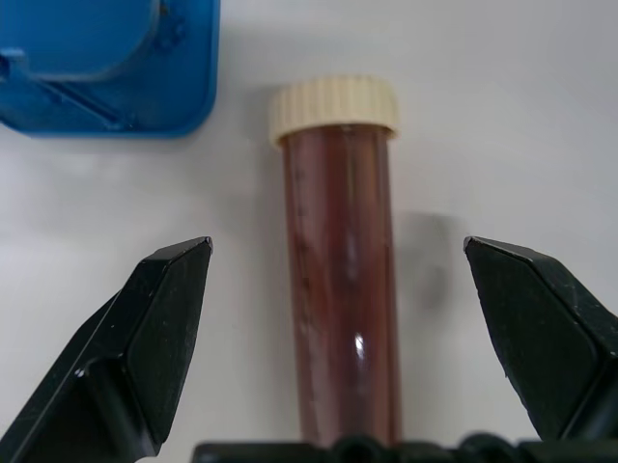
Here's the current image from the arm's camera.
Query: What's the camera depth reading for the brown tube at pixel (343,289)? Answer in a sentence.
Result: It's about 9.4 cm away.
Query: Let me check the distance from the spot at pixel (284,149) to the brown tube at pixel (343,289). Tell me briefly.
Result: Approximately 4.1 cm.
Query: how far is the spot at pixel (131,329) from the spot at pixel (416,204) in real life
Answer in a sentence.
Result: It's about 8.4 cm.
